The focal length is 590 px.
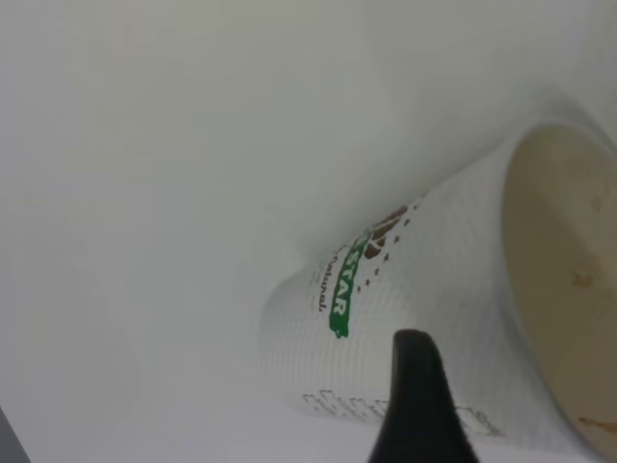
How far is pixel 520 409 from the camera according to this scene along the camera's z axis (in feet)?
0.444

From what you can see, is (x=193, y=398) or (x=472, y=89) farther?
(x=193, y=398)

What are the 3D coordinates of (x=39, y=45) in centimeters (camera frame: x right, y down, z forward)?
(-16.3, -11.4, 35.2)

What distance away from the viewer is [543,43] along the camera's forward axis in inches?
7.80

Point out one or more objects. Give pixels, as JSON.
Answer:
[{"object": "cup", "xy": [415, 318]}]

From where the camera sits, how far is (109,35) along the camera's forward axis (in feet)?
1.036

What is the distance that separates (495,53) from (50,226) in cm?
31.3

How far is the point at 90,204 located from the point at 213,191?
10.7 centimetres

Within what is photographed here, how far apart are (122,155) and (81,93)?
45 mm

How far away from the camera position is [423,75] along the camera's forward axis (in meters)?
0.224

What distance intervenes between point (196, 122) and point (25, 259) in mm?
215

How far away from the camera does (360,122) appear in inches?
9.66

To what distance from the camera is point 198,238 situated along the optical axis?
32.2cm

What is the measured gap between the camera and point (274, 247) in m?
0.292

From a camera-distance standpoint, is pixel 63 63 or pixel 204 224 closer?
pixel 204 224

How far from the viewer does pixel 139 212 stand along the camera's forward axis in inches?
13.53

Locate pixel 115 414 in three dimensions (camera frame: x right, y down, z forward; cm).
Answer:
(-14.2, 12.5, 42.4)

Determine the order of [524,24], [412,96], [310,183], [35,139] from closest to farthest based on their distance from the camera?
1. [524,24]
2. [412,96]
3. [310,183]
4. [35,139]
